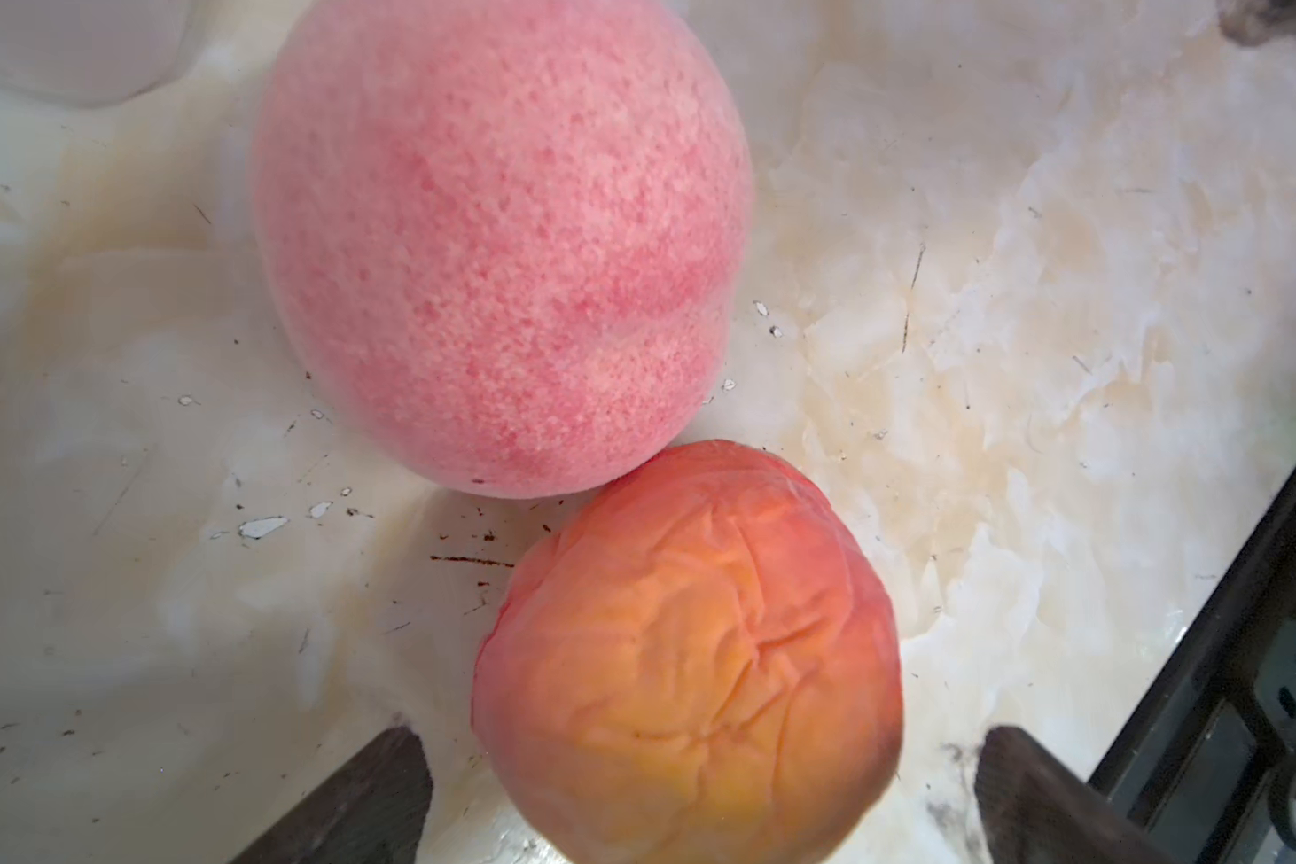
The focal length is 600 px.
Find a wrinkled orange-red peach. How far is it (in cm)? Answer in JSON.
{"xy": [694, 681], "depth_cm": 8.1}
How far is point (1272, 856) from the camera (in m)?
0.188
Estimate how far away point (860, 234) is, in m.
0.180
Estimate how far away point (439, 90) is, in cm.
6.5
